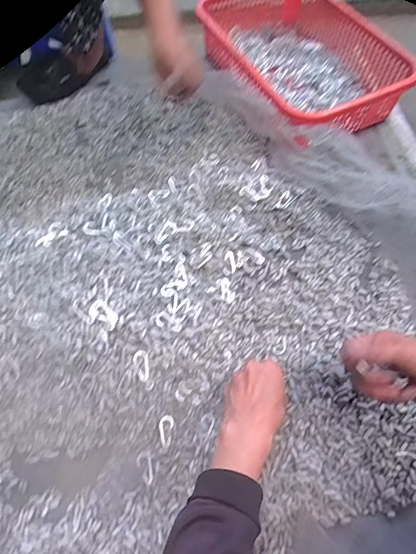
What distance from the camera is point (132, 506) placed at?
1.506 ft

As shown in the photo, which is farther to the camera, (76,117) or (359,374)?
(76,117)

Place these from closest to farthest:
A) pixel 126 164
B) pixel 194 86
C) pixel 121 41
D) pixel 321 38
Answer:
pixel 194 86
pixel 126 164
pixel 321 38
pixel 121 41

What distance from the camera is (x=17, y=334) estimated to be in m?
0.493

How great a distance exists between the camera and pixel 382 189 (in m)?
0.655

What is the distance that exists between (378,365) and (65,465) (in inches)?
15.70

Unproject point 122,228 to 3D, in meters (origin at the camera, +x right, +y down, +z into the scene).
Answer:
(-0.120, -0.067, 0.556)

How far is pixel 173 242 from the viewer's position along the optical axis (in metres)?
0.583

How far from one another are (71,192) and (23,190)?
8.4 cm

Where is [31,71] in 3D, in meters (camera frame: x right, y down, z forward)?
(-0.365, -0.422, 0.827)

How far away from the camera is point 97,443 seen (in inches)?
19.47

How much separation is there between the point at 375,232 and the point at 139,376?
460mm

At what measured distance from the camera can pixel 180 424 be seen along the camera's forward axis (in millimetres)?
502

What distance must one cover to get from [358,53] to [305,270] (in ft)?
1.816

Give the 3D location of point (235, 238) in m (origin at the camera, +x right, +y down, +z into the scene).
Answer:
(0.045, -0.063, 0.643)

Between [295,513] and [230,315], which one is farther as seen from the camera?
[230,315]

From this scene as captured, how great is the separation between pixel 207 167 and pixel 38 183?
0.317m

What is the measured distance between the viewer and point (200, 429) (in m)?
0.498

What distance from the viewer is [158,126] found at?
2.701 ft

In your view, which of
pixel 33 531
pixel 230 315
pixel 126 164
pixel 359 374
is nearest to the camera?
pixel 359 374

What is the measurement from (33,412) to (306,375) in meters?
0.364

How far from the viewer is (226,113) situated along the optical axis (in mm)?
821

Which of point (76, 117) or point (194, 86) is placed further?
point (76, 117)
